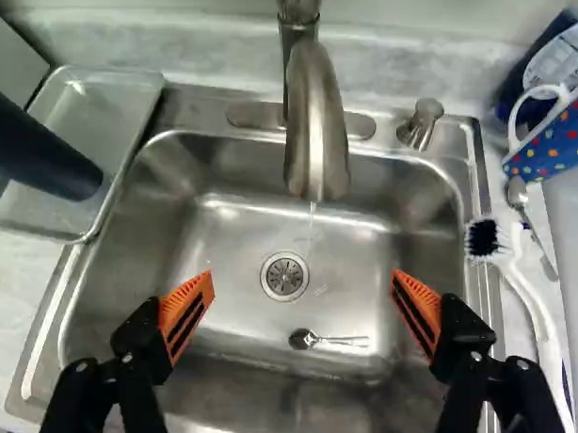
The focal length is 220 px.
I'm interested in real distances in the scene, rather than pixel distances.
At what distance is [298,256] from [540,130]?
451mm

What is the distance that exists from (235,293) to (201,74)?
1.465 ft

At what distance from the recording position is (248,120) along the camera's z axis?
399mm

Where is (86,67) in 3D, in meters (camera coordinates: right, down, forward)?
(-0.390, -0.287, 0.445)

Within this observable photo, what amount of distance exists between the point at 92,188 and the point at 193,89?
244mm

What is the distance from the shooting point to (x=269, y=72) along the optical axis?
409mm

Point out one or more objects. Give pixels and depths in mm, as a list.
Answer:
- black cup (47,152): 291 mm
- white brush (536,305): 278 mm
- steel sink (240,238): 544 mm
- metal tray (95,116): 428 mm

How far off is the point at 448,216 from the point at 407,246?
0.13 meters

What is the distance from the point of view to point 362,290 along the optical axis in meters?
0.49

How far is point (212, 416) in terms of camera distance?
0.31 metres

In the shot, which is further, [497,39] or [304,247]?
[304,247]

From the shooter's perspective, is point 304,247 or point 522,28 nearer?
point 522,28

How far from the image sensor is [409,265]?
1.473ft

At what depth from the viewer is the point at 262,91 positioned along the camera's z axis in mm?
429

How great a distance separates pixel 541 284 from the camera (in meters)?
0.30

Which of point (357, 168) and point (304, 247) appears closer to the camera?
point (357, 168)

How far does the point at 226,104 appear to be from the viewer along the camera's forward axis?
0.42 metres

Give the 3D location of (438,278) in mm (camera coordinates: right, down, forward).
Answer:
(250, 103, 361)
